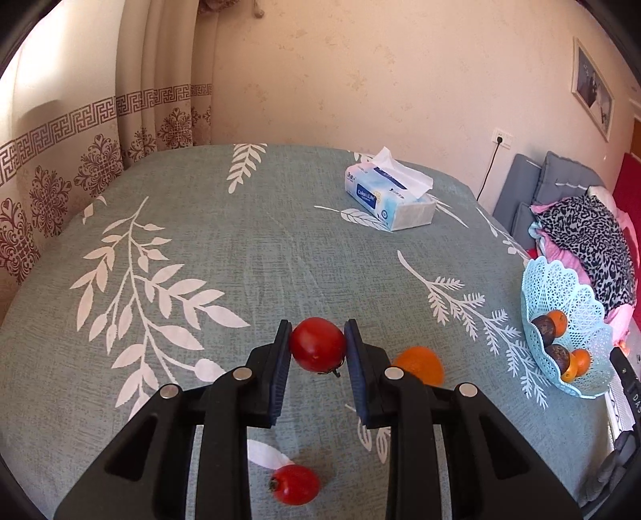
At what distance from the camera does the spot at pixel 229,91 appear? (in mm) 811 millimetres.
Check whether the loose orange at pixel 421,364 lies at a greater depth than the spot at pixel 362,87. no
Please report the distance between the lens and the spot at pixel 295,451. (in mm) Around 128 millimetres.
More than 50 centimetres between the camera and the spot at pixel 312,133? yes
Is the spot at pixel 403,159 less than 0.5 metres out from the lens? no
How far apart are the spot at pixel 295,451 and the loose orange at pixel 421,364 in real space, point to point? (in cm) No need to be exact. Just about 11 centimetres.
